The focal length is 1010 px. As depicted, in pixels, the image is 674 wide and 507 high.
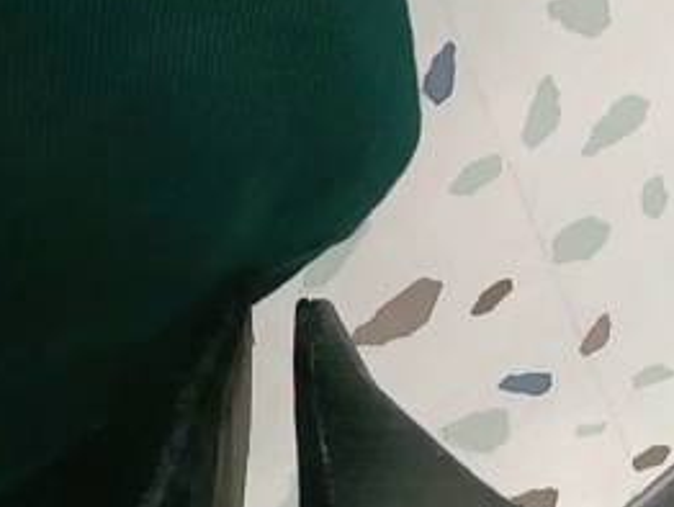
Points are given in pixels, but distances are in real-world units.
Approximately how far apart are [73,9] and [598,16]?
97 millimetres

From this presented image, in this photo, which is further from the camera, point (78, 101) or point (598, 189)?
point (598, 189)

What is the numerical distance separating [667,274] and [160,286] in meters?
0.127

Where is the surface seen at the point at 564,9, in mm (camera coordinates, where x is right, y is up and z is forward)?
(41, 44, 177)

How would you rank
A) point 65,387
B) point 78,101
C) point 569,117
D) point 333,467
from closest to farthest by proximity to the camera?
point 333,467, point 78,101, point 65,387, point 569,117

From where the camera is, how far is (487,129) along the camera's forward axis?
18.4 cm

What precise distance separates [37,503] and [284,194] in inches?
3.53

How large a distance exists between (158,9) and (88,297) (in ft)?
0.156

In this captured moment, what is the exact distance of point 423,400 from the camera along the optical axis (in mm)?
215

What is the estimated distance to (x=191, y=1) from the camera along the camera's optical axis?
14.1cm

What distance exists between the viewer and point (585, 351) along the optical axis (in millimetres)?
234

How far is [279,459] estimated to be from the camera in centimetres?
20.3

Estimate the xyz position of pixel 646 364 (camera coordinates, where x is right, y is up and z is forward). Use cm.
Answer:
(7.6, -2.7, 24.9)

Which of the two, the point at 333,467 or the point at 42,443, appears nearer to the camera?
the point at 333,467

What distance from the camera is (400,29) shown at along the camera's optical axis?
0.530 ft

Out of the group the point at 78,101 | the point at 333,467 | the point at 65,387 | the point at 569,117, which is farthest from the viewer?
the point at 569,117

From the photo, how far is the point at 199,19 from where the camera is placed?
0.143m

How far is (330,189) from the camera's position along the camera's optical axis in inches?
6.57

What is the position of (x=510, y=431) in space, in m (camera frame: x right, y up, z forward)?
(0.040, -0.040, 0.236)

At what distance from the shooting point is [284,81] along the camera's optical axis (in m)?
0.153

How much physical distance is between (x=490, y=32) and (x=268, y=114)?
0.145 feet

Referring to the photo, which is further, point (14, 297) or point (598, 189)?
point (598, 189)
